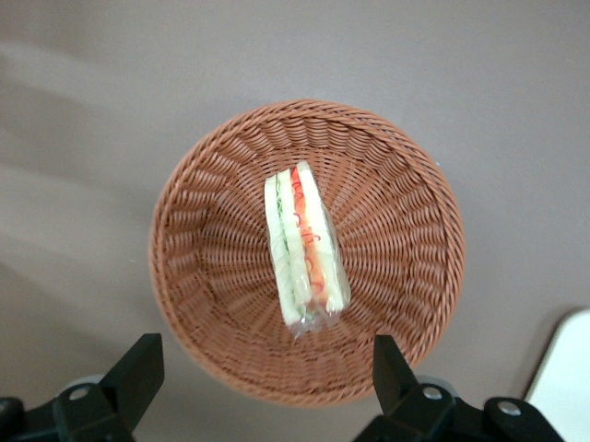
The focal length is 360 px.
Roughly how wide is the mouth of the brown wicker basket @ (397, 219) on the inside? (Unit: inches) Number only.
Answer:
10.8
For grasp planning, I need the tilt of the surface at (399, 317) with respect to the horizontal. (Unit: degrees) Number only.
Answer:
57
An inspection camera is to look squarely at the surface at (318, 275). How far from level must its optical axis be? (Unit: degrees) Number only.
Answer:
52
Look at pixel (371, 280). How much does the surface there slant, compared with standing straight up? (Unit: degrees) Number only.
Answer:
85
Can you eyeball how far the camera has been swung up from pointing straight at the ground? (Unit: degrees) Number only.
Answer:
8
